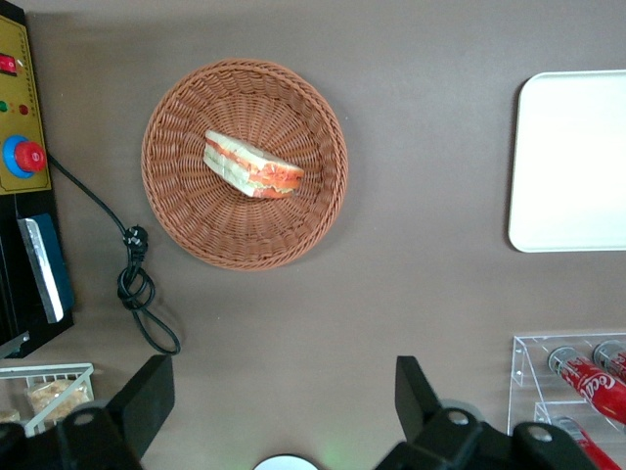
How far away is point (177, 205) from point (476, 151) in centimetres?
45.9

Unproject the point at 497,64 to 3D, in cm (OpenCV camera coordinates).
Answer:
(26.4, -25.5, 54.7)

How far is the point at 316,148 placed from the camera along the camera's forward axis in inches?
22.01

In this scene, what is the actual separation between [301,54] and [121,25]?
264 mm

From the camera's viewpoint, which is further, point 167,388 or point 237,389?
point 237,389

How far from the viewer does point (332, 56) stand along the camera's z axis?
549mm

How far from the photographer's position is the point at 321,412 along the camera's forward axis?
0.667 m

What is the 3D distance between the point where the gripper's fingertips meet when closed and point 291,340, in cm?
49.1

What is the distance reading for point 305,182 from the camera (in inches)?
22.50

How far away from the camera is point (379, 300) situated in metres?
0.623

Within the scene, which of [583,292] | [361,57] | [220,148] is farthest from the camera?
[583,292]

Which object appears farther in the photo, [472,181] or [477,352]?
[477,352]

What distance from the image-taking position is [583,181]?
0.575 meters

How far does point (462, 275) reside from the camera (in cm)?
61.2

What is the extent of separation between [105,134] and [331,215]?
0.369 meters

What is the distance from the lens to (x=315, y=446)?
681 mm

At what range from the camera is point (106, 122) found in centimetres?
57.3

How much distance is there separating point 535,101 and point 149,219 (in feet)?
2.015

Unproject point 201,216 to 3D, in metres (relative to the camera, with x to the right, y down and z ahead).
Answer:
(-0.177, -0.036, 0.587)

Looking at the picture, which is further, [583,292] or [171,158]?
[583,292]

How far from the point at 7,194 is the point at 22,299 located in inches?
5.65

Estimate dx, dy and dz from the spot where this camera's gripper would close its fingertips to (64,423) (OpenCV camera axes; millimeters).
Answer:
(-55, -3, -62)

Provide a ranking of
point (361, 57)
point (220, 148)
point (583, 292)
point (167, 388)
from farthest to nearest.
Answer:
point (583, 292) → point (361, 57) → point (220, 148) → point (167, 388)

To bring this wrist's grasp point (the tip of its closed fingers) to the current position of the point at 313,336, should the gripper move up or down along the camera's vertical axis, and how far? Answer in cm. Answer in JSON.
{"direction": "down", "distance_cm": 10.9}

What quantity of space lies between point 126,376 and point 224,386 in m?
0.172

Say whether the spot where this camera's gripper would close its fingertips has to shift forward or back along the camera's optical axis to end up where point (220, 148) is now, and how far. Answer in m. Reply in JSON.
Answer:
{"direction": "forward", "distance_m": 0.347}

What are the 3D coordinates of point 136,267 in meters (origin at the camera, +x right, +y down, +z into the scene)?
(-0.287, 0.044, 0.606)
